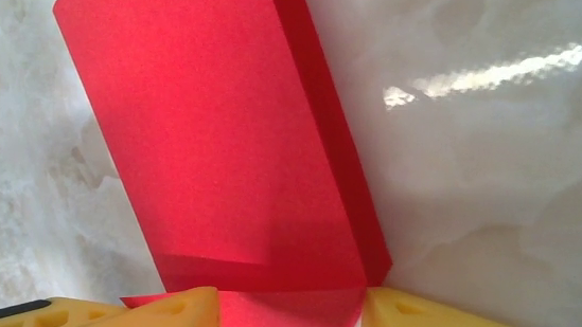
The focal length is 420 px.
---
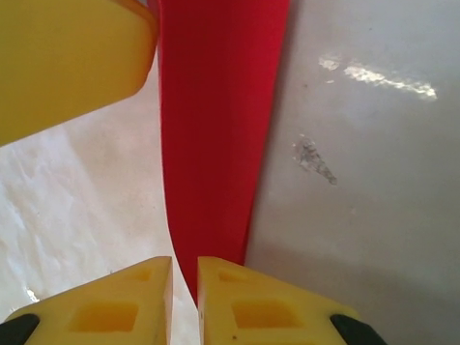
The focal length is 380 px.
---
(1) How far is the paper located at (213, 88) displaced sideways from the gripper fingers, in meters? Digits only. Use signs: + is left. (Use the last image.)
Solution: -0.007
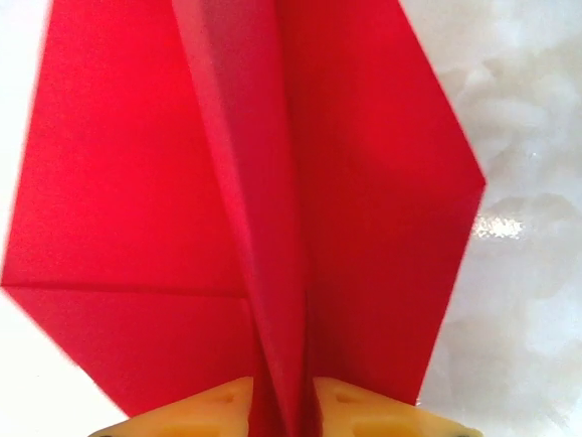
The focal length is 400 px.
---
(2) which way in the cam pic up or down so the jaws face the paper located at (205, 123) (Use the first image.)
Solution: up
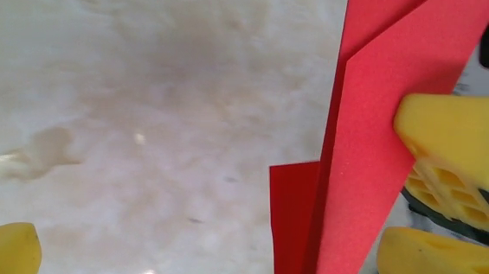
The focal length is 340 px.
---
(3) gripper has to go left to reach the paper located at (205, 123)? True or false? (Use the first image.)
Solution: true
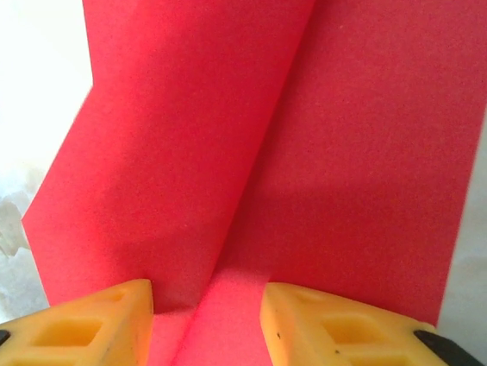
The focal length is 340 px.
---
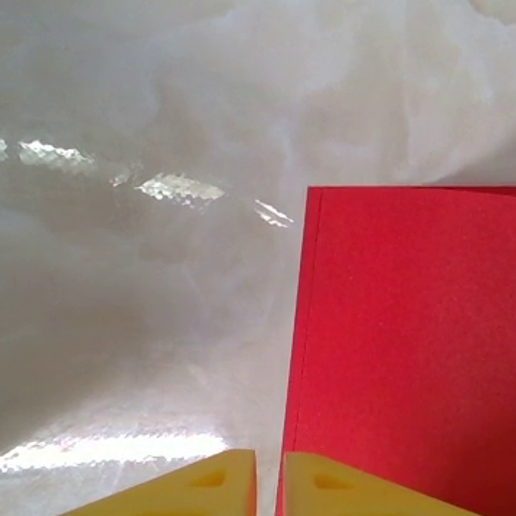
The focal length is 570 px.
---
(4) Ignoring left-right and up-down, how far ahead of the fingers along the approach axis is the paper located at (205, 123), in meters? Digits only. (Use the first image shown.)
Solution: 0.032
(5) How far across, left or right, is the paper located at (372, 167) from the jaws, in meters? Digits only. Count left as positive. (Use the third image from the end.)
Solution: -0.057
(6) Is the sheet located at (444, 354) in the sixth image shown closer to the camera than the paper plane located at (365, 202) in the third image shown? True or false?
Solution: false
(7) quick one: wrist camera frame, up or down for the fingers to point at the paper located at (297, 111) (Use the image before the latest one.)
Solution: up
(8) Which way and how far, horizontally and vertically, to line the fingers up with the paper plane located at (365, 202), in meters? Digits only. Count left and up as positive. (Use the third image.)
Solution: -0.020, 0.039
